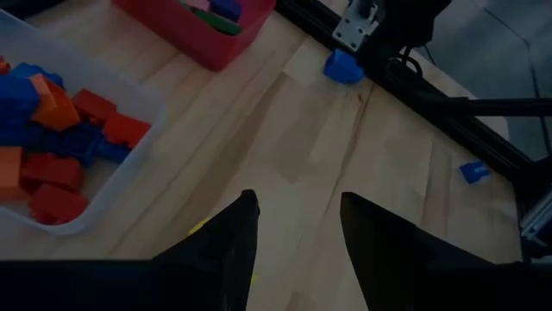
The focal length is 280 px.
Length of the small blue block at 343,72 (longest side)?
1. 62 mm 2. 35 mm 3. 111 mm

1

